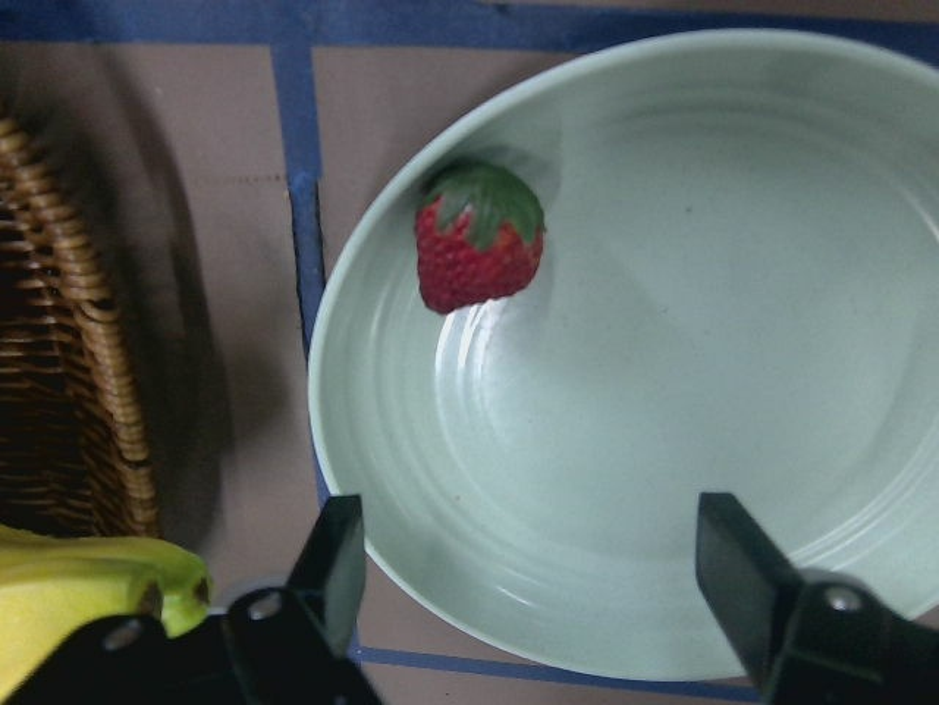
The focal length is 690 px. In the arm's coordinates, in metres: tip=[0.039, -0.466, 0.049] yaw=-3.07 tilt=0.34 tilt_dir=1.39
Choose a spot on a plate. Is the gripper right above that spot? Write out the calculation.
Plate: pixel (704, 367)
Where the gripper would land: (537, 402)
Error right in the image ≈ 0.046 m
Error up in the image ≈ 0.012 m
Image right, in the arm's axes = (cos(yaw), sin(yaw)) = (cos(-3.07), sin(-3.07)) = (-0.997, -0.072)
Image up, in the arm's axes = (-sin(yaw), cos(yaw)) = (0.072, -0.997)
Move = error right · image right + error up · image up = 0.046 · (-0.997, -0.072) + 0.012 · (0.072, -0.997) = (-0.045, -0.015) m
Target = tip + move = (0.039, -0.466) + (-0.045, -0.015) = (-0.006, -0.481) m
Length of the move = √((-0.045)² + (-0.015)²) = 0.047 m
Lined up (within 0.02 m)? 0.047 ≥ 0.02, so no
